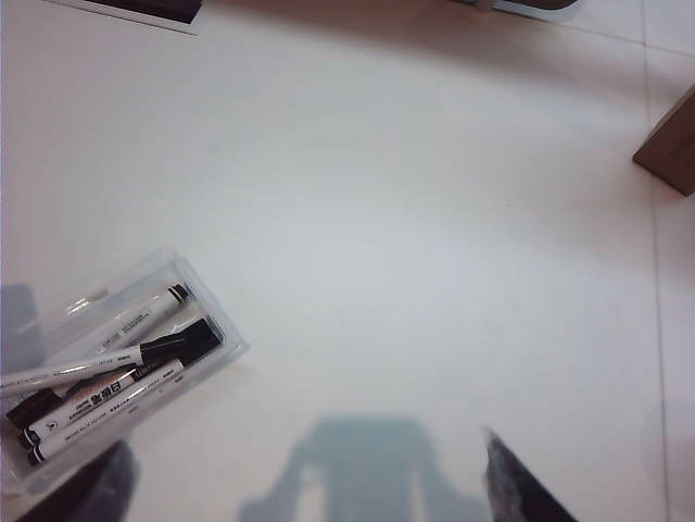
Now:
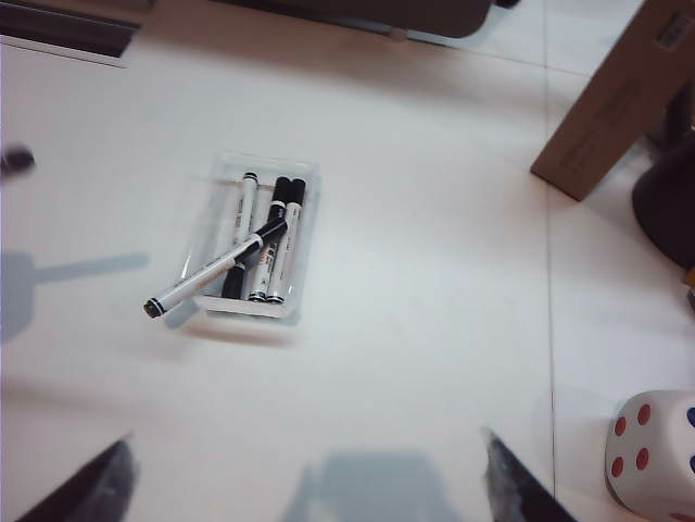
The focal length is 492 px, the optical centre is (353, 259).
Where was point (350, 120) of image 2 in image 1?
[435, 97]
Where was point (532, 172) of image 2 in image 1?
[635, 161]
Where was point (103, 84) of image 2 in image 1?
[176, 52]
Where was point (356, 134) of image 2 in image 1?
[442, 113]
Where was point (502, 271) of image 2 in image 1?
[604, 269]
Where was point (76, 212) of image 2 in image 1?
[154, 189]
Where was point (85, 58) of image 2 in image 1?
[156, 24]
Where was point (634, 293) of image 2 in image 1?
out of view
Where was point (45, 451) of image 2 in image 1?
[129, 442]
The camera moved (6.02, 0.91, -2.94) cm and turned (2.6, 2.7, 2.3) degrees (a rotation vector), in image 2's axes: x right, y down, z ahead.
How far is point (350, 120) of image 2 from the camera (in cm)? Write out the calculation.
In image 1: (435, 97)
Lens distortion: small
Corrected for the turn = (435, 97) rotated by (-2.6, -2.7, -2.3) degrees = (404, 120)
Parallax in x = 404 - 350 = 54 px
Pixels from centre = 404 - 353 = 51 px
Depth = (focal length * move right - pixels from centre * move ahead) / parallax = (492 * 6.02 - 51 * (-2.94)) / 54 = (2961.84 - (-149.94)) / 54 = 3111.78 / 54 = 57.6 cm
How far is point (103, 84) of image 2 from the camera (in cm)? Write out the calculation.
In image 1: (176, 52)
Lens distortion: small
Corrected for the turn = (176, 52) rotated by (-2.6, -2.7, -2.3) degrees = (145, 82)
Parallax in x = 145 - 103 = 42 px
Pixels from centre = 145 - 353 = -208 px
Depth = (focal length * move right - pixels from centre * move ahead) / parallax = (492 * 6.02 - (-208) * (-2.94)) / 42 = (2961.84 - 611.52) / 42 = 2350.32 / 42 = 56.0 cm
